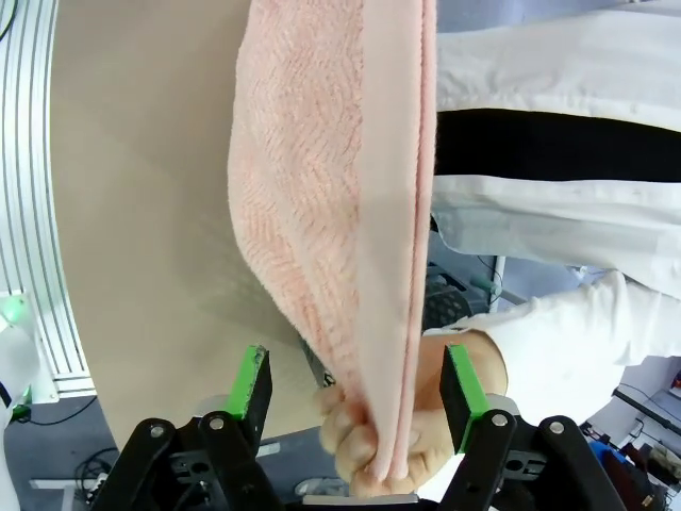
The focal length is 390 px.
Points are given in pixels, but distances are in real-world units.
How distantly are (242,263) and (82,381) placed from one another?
44.9 centimetres

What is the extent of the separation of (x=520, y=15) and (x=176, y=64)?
2.044 m

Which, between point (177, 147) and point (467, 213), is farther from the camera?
point (467, 213)

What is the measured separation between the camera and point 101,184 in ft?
1.489

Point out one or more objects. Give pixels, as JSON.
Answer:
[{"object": "towel", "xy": [330, 181]}]

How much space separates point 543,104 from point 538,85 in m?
0.028

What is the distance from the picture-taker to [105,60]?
0.406 m

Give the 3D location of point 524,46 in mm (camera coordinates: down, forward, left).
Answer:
(-305, 440, -257)

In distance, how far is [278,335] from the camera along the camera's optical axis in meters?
0.627

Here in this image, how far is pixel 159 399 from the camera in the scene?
0.570 meters

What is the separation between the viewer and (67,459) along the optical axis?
4.454 feet

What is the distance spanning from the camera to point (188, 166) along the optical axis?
0.499 m

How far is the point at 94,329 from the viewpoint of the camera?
1.634 feet

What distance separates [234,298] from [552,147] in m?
0.508

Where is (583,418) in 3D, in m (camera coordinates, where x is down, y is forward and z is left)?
(0.662, 1.310, -1.024)

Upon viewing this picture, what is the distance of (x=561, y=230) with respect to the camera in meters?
0.474

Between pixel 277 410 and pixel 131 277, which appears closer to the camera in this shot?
pixel 131 277

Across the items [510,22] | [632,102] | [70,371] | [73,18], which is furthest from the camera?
[510,22]
